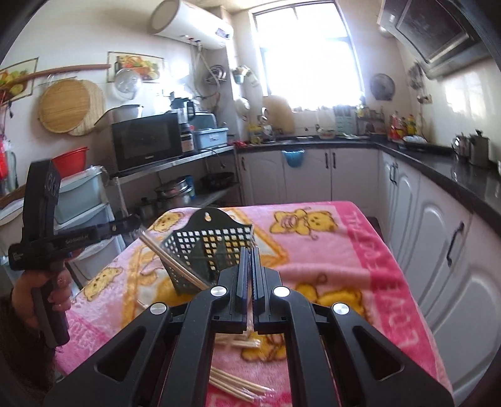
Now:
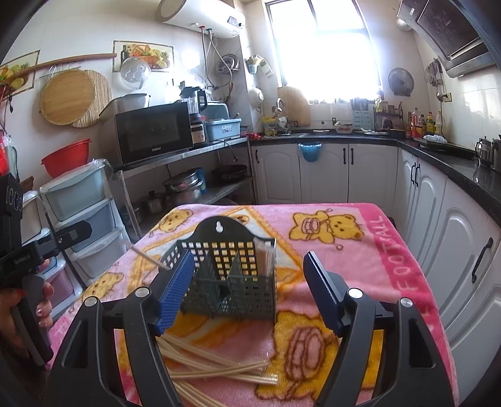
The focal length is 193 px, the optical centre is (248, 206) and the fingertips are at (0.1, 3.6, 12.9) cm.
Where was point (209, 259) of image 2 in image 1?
[200, 245]
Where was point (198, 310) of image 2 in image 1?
[190, 290]
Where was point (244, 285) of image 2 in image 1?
[229, 267]
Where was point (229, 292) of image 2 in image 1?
[217, 275]
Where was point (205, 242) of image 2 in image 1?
[196, 231]
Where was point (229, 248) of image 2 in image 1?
[216, 235]
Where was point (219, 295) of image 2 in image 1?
[209, 278]
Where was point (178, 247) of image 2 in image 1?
[174, 236]
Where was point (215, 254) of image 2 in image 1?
[205, 241]
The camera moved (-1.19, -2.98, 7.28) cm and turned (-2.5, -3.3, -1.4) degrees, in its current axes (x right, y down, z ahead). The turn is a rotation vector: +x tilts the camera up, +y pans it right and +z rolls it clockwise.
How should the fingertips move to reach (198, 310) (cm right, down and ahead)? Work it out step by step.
Same point in image 1: (190, 290)
Lens distortion: too large to triangulate
Estimated depth: about 29.5 cm
Right of the camera: about -8.8 cm
Down from the camera: about 18.3 cm
Offset = (right, down, depth) - fingertips = (-8.8, 18.3, 29.5) - (0.1, 3.6, 12.9) = (-8.9, 14.7, 16.6) cm
Would the fingertips close on that exact spot? no
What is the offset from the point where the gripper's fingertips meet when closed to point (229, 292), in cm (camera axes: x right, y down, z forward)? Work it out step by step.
Same point in image 1: (217, 275)
Lens distortion: too large to triangulate
Estimated depth: about 25.9 cm
Right of the camera: about -2.7 cm
Down from the camera: about 12.6 cm
Offset = (right, down, depth) - fingertips = (-2.7, 12.6, 25.9) - (0.1, 3.6, 12.9) = (-2.8, 9.0, 13.0) cm
Would the fingertips close on that exact spot? no
